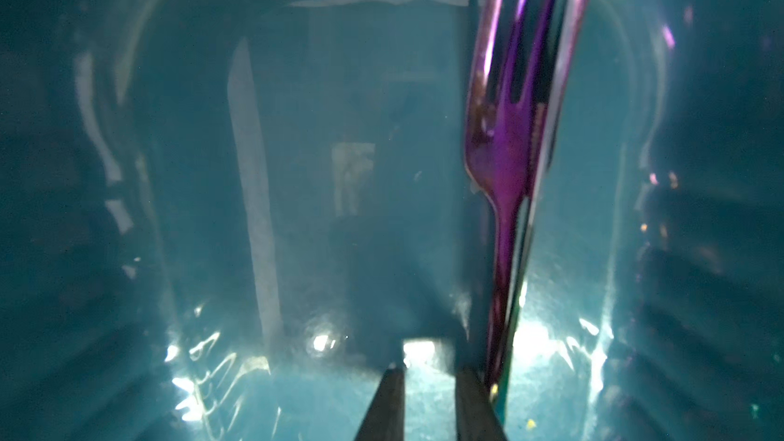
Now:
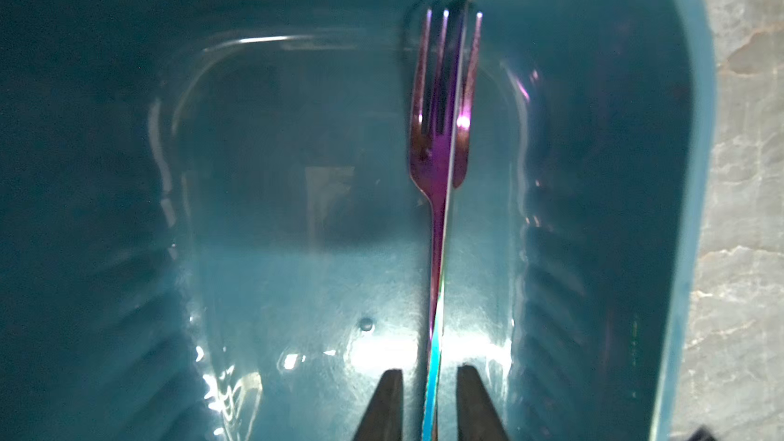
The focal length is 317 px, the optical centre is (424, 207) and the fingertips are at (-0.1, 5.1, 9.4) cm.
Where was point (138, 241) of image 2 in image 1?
[72, 259]
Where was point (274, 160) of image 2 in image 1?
[270, 139]
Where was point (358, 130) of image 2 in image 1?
[390, 93]
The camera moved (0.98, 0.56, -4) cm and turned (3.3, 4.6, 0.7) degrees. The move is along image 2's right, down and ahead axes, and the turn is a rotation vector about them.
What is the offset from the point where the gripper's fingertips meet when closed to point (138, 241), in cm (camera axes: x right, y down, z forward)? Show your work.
Match in image 1: (72, 259)
Lens distortion: small
Corrected for the turn = (72, 259) rotated by (-3.3, -4.6, -0.7) degrees = (5, 289)
Disparity in x = 5 - 138 = -133 px
Pixels from centre = 5 - 424 = -419 px
Depth = (focal length * move right - pixels from centre * move ahead) / disparity = (317 * 0.98 - (-419) * (-4)) / (-133) = (310.66 - 1676) / (-133) = -1365.34 / (-133) = 10.3 cm
Right of the camera = (x - centre x) * depth / focal length = (138 - 424) * 10.3 / 317 = -9.3 cm
Down from the camera = (y - centre y) * depth / focal length = (241 - 207) * 10.3 / 317 = 1.1 cm
Offset = (right, down, depth) - fingertips = (-9.3, 1.1, 10.3) - (-0.1, 5.1, 9.4) = (-9.2, -4.0, 0.9) cm
Between the fingers? no
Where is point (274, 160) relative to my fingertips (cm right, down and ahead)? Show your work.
Match in image 1: (270, 139)
Lens distortion: small
Corrected for the turn = (270, 139) rotated by (-3.3, -4.6, -0.7) degrees = (238, 157)
Disparity in x = 238 - 274 = -36 px
Pixels from centre = 238 - 424 = -186 px
Depth = (focal length * move right - pixels from centre * move ahead) / disparity = (317 * 0.98 - (-186) * (-4)) / (-36) = (310.66 - 744) / (-36) = -433.34 / (-36) = 12.0 cm
Right of the camera = (x - centre x) * depth / focal length = (274 - 424) * 12.0 / 317 = -5.7 cm
Down from the camera = (y - centre y) * depth / focal length = (160 - 207) * 12.0 / 317 = -1.8 cm
Offset = (right, down, depth) - fingertips = (-5.7, -1.8, 12.0) - (-0.1, 5.1, 9.4) = (-5.6, -6.9, 2.6) cm
Between the fingers? no
